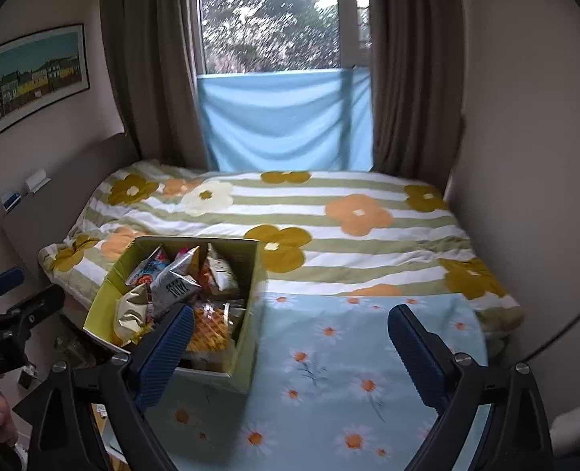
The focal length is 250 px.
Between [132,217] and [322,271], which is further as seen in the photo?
[132,217]

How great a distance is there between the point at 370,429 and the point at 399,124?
1.373m

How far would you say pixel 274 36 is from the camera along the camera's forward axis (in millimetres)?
1123

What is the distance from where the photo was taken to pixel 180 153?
1520 mm

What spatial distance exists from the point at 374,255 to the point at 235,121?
47.86 inches

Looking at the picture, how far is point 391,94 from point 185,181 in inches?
50.90

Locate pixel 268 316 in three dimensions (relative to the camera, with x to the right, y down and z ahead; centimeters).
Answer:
(-4.4, 16.2, 47.3)

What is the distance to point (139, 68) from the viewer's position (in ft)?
3.447

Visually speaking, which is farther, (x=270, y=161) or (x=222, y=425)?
(x=270, y=161)

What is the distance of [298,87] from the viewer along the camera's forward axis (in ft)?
4.239

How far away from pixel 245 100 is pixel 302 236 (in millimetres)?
1007

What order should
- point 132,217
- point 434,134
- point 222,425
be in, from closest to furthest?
1. point 222,425
2. point 132,217
3. point 434,134

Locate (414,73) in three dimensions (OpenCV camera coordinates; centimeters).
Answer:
(66.4, -87.0, 97.7)

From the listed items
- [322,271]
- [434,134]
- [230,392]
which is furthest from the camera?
[434,134]

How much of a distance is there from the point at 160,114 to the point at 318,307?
1573 millimetres

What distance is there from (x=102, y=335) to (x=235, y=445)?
30.8 cm

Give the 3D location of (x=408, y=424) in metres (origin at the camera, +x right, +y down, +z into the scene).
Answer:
(0.194, 0.305, 0.275)

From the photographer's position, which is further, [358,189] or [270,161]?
[270,161]

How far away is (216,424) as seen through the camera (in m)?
0.300

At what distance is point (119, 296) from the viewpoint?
0.415 m

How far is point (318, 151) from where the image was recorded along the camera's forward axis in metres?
1.538

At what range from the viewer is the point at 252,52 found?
1.195 m

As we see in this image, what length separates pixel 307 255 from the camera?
2.852ft
